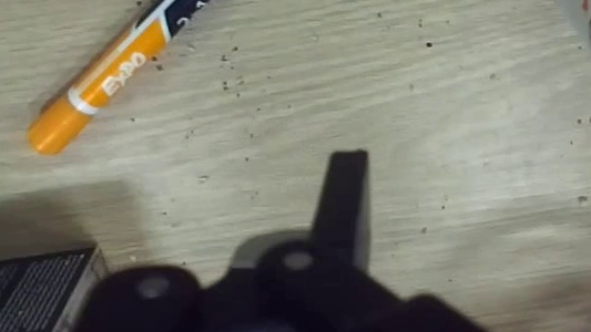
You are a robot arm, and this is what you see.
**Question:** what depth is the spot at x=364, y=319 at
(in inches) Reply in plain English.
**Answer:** Along the camera's viewing axis, the spot at x=364, y=319 is 4 inches out.

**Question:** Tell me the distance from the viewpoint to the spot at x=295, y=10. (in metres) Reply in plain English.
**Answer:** From the viewpoint of this photo, the spot at x=295, y=10 is 0.34 metres away.

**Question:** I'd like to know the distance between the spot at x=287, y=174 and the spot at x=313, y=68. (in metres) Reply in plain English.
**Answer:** The distance of the spot at x=287, y=174 from the spot at x=313, y=68 is about 0.06 metres.

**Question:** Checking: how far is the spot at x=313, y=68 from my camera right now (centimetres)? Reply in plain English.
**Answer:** Seen from the camera, the spot at x=313, y=68 lies at a depth of 36 centimetres.

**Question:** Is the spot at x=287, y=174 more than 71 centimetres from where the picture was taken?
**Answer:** No.

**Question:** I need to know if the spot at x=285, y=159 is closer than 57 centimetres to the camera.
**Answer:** Yes.

